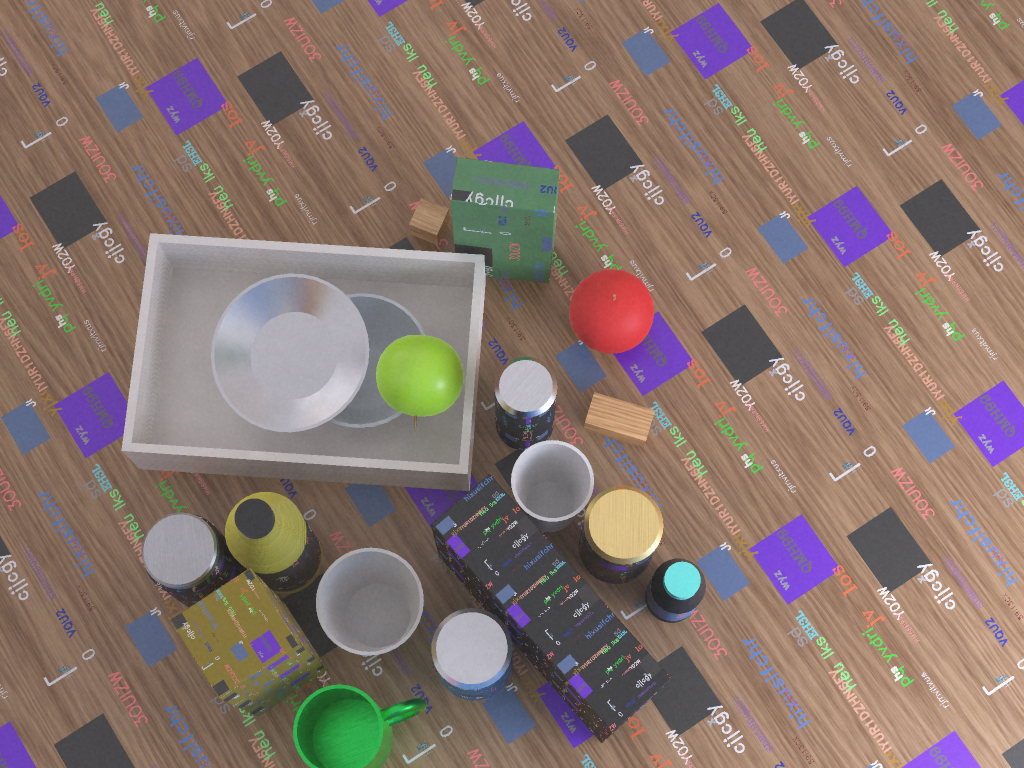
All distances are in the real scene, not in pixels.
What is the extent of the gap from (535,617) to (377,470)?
0.218 metres

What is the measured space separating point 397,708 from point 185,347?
0.406 meters

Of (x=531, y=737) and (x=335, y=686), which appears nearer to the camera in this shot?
(x=335, y=686)

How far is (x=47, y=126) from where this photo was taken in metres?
1.619

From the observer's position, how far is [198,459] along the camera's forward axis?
4.832 ft

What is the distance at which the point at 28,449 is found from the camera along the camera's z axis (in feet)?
5.042

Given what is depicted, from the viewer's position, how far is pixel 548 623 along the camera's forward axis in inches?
52.49

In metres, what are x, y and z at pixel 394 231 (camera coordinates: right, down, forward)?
(-0.111, -0.144, 1.591)

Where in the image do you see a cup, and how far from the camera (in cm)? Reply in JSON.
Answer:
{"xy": [369, 601], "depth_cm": 149.7}

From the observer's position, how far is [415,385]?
1429mm

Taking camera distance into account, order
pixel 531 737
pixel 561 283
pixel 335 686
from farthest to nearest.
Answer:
pixel 561 283, pixel 531 737, pixel 335 686

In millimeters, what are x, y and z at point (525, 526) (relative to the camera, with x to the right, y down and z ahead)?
(11, 114, 1353)

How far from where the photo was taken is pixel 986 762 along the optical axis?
1.465m

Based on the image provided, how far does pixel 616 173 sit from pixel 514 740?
53.7cm

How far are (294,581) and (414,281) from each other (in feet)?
1.000

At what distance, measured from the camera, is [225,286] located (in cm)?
157.4

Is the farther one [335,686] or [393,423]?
[393,423]

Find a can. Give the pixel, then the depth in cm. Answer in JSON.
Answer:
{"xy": [620, 534], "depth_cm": 139.3}

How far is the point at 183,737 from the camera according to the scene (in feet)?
4.824
